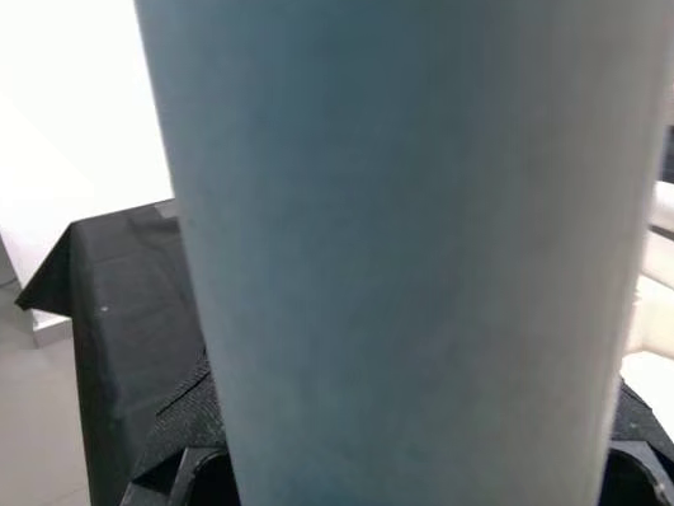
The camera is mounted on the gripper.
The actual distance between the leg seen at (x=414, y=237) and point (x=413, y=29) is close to 0.017 metres.
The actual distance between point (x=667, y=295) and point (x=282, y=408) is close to 0.337 metres.
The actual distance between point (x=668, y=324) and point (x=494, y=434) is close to 0.271 metres.
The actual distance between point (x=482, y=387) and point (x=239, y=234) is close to 0.028 metres.
